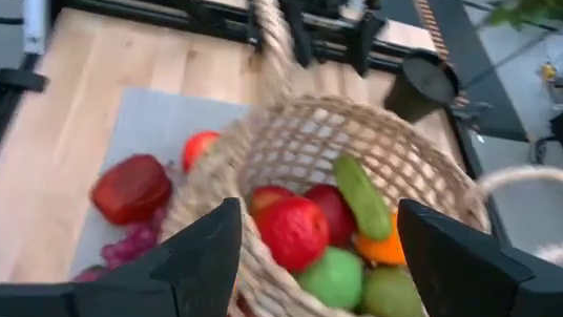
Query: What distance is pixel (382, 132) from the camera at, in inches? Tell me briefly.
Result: Its depth is about 15.8 in.
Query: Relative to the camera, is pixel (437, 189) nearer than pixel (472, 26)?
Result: Yep
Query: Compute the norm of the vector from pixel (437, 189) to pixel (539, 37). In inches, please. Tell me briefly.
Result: Around 147.9 in, point to point.
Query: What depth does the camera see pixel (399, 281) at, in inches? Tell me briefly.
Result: Pixel (399, 281) sits about 14.9 in away.
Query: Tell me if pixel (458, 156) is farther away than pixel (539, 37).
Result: Nope
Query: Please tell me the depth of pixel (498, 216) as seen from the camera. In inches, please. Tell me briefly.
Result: Looks like 22.5 in.
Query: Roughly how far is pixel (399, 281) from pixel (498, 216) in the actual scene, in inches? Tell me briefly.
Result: Looks like 12.3 in.
